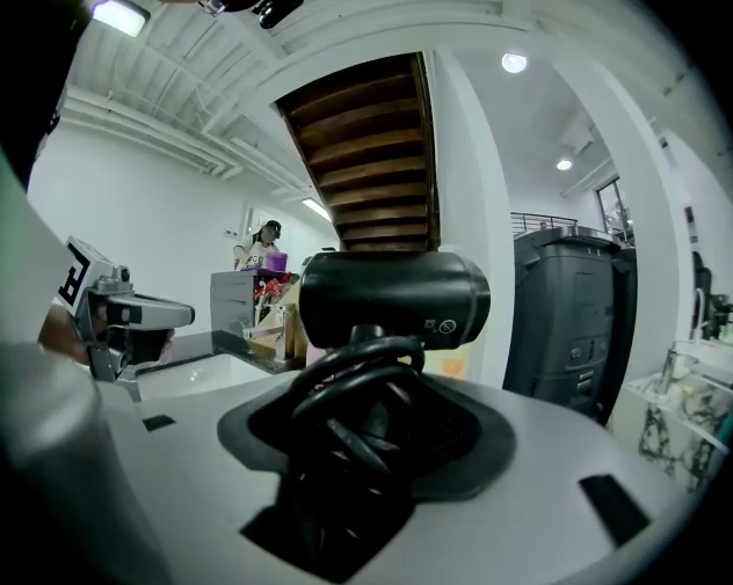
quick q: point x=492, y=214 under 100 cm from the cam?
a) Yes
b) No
a
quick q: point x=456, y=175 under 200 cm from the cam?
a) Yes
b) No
a
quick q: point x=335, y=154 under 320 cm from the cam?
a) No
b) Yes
b
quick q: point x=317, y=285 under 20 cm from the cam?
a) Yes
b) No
a
